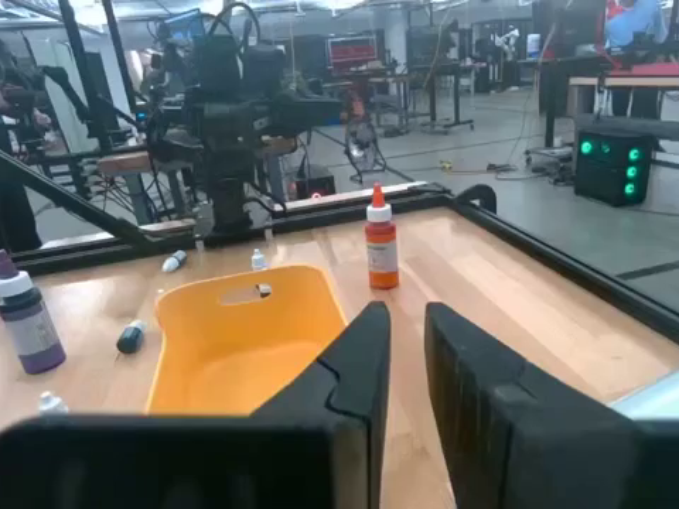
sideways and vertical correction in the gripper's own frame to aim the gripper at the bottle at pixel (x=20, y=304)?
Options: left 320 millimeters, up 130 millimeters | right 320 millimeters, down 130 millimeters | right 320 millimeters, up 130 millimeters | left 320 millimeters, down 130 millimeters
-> left 320 millimeters, down 130 millimeters
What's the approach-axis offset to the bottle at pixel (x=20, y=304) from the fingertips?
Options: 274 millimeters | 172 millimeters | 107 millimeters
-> 274 millimeters
